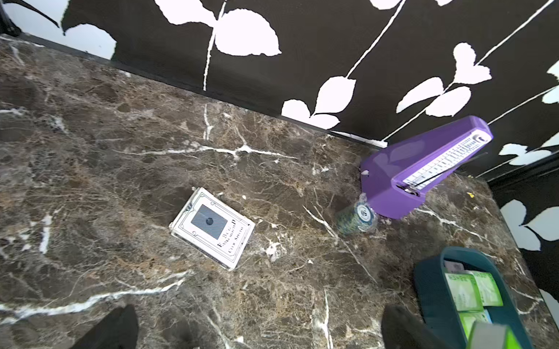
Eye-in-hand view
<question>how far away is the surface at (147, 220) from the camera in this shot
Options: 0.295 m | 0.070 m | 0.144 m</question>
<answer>0.295 m</answer>
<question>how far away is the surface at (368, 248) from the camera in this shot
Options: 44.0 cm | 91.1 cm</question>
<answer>44.0 cm</answer>
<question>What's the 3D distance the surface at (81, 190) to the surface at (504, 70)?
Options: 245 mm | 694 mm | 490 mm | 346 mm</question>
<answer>694 mm</answer>
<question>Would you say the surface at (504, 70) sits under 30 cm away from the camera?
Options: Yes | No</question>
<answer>No</answer>
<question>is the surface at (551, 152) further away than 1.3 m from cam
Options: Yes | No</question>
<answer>No</answer>
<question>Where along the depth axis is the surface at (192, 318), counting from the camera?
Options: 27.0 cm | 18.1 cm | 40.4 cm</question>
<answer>27.0 cm</answer>
